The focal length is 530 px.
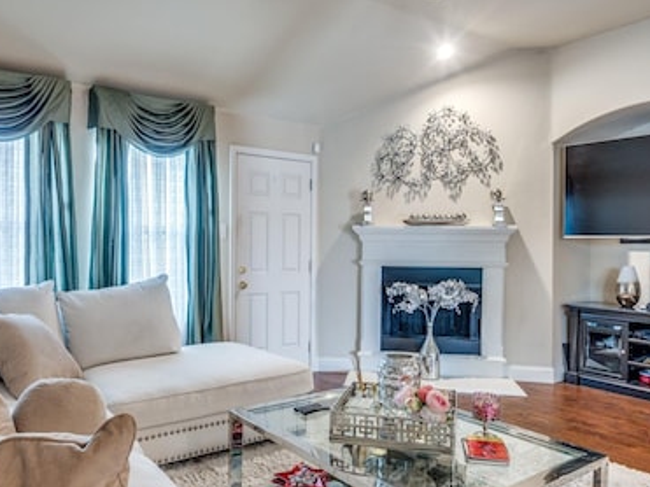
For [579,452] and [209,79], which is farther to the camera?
[209,79]

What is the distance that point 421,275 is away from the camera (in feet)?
16.2

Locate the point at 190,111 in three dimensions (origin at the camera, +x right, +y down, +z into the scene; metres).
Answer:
(-1.10, -1.06, 4.31)

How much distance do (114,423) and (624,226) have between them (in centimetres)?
448

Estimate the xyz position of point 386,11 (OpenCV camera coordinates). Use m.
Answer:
(0.44, -1.69, 4.00)

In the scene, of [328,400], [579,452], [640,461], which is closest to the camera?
[579,452]

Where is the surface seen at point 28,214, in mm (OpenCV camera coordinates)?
(-2023, -191, 3565)

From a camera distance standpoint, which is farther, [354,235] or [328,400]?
[354,235]

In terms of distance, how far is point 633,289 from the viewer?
14.4 ft

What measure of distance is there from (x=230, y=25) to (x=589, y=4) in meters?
2.53

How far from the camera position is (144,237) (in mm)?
4125

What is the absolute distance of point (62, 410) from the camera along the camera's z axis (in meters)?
1.53

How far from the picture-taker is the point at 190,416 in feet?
8.74

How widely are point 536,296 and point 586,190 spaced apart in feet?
3.25

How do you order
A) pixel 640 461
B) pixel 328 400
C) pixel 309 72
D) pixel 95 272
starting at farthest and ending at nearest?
pixel 309 72, pixel 95 272, pixel 640 461, pixel 328 400

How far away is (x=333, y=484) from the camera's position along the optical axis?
2.17m

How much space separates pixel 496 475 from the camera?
68.1 inches

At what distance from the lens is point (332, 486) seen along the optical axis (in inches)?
84.6

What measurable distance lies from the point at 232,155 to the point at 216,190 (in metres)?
0.41

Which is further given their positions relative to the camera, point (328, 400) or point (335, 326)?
point (335, 326)

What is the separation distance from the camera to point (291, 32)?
13.1 feet

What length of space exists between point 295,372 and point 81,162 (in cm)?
225

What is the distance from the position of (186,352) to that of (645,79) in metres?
3.90
